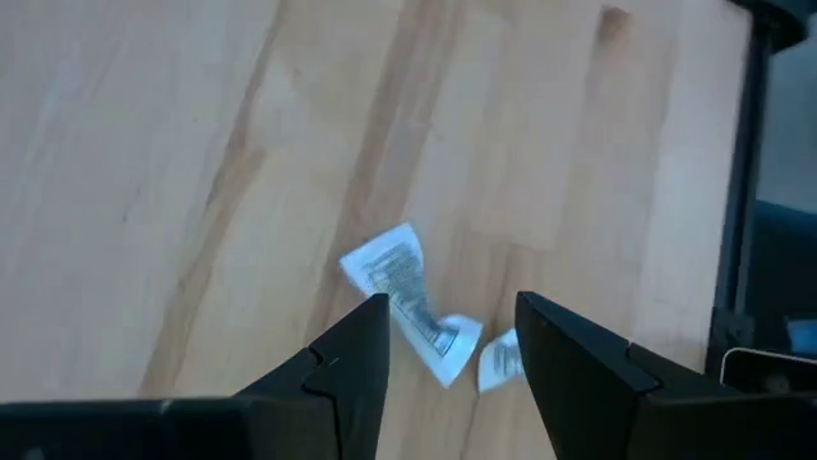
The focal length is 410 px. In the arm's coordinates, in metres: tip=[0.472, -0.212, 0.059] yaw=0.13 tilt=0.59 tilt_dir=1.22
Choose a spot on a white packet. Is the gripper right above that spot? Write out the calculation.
White packet: at (381, 266)
Going straight down, the gripper lands at: (399, 306)
Offset right in the image ≈ -0.007 m
Offset up in the image ≈ 0.016 m
Image right, in the arm's axes = (cos(yaw), sin(yaw)) = (cos(0.13), sin(0.13)) = (0.992, 0.130)
Image up, in the arm's axes = (-sin(yaw), cos(yaw)) = (-0.130, 0.992)
Move = offset right * image right + offset up * image up = -0.007 * (0.992, 0.130) + 0.016 * (-0.130, 0.992) = (-0.009, 0.015) m
Target = tip + move = (0.472, -0.212) + (-0.009, 0.015) = (0.463, -0.197) m
Distance to move = sqrt((-0.009)^2 + 0.015^2) = 0.017 m
Lined up (within 0.02 m)? 0.017 < 0.02, so yes
